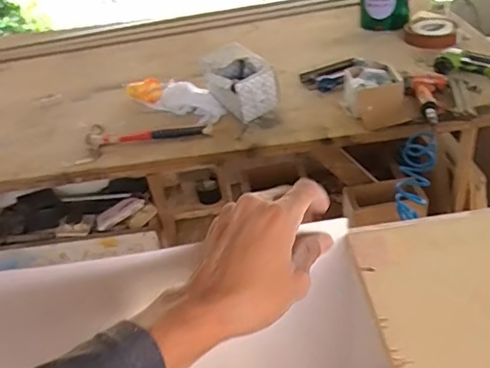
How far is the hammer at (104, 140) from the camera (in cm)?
131.9
